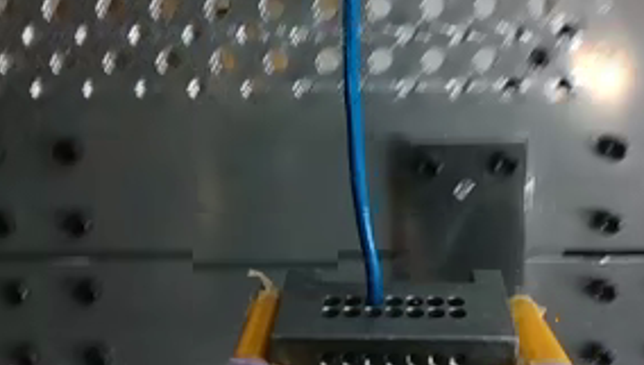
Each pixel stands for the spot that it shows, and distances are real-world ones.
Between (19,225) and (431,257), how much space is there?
0.166m

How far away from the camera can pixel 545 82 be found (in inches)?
10.11

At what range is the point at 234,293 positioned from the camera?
28.6 centimetres

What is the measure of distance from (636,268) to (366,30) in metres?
0.145

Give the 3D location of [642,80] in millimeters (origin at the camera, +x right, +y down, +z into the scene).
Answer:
(122, -39, 253)

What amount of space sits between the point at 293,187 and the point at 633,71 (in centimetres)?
13.9

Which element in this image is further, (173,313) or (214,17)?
(173,313)

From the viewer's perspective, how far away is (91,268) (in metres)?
0.289

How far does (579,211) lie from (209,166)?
148 millimetres

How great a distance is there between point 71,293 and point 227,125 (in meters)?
0.097

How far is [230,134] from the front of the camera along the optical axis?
0.272 m

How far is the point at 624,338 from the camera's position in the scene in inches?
10.81

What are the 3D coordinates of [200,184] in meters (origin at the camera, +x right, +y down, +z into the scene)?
(-0.048, 0.001, 0.277)

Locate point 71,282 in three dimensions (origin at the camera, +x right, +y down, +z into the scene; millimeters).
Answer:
(-102, 41, 291)

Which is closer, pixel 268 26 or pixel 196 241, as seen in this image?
pixel 268 26

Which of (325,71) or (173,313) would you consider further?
(173,313)

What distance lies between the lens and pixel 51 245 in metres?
0.288

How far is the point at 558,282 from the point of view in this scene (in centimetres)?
27.2

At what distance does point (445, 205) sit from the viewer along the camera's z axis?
26.5 cm

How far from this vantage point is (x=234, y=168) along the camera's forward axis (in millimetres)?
274
